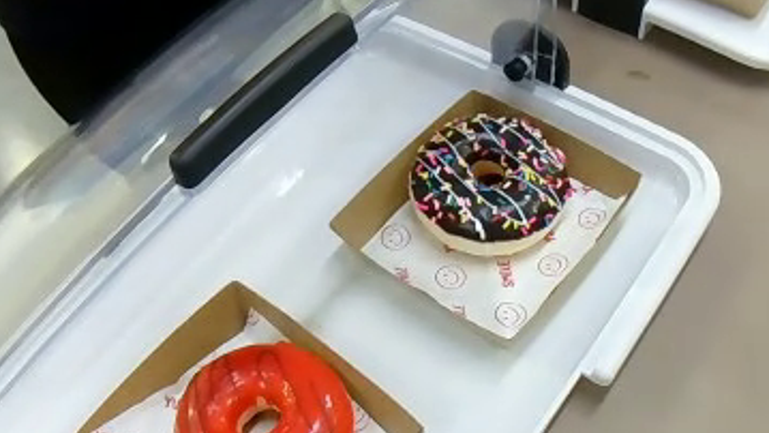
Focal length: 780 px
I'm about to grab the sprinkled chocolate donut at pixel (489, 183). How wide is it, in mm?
90
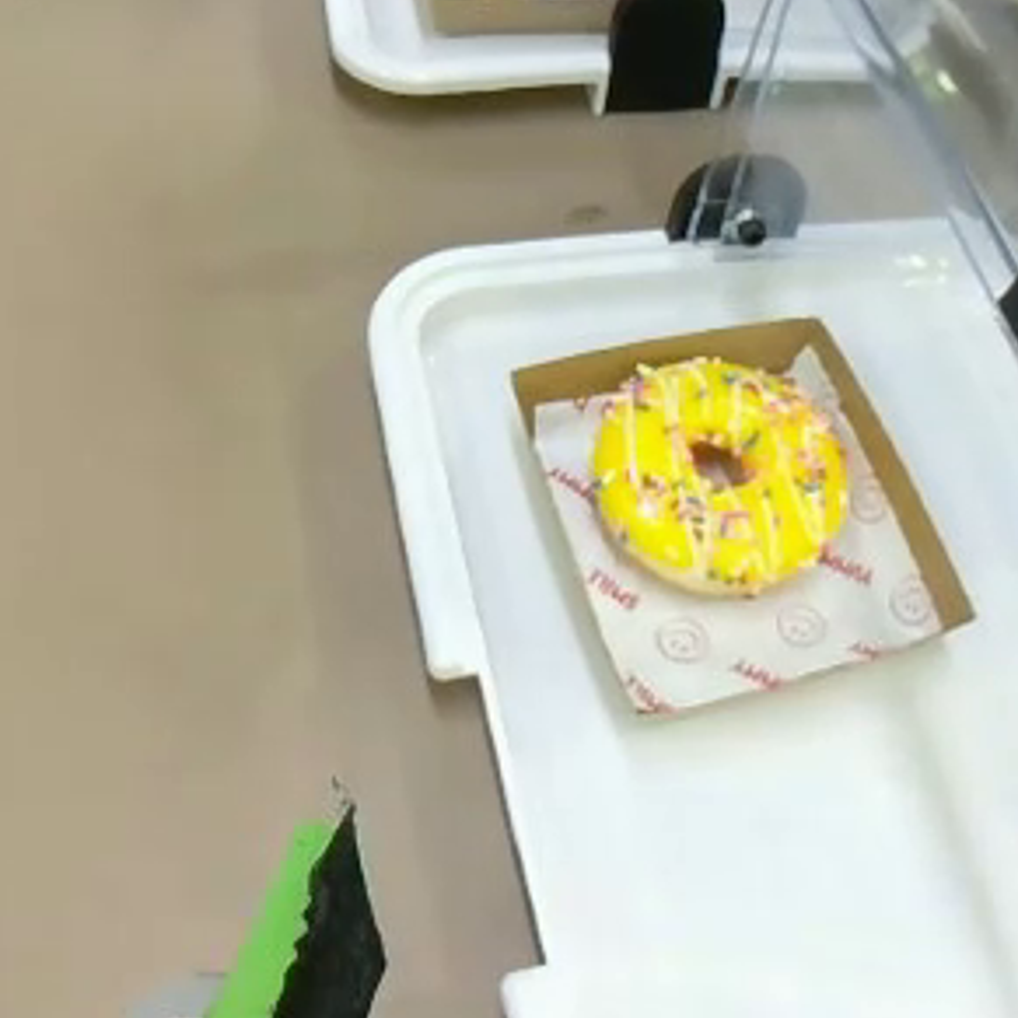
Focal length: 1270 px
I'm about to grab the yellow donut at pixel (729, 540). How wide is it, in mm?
92
